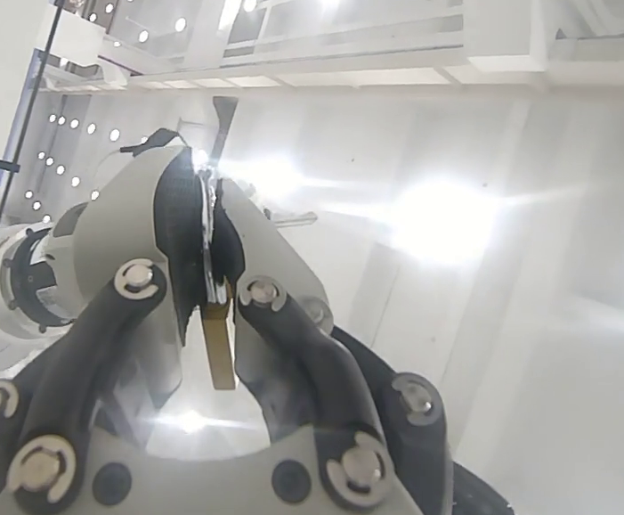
So how far away from us is pixel (562, 508) in this picture? I need it in feet. Answer in JSON.
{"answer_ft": 13}
Camera distance of pixel (593, 223)? I need it in feet. Answer in JSON.
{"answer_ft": 14}
Which is further into the scene, pixel (4, 66) or pixel (555, 349)? Answer in JSON.
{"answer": "pixel (555, 349)"}
Based on this photo, what's the distance between pixel (562, 508) and pixel (555, 349)? I need it in feet. Answer in JSON.
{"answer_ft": 4}
From where this photo was taken, how far away is pixel (127, 107)? I need it in feet. Answer in JSON.
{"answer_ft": 23}
Depth-wise, pixel (506, 352) or pixel (36, 48): which comes first? Answer in JSON.
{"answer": "pixel (36, 48)"}
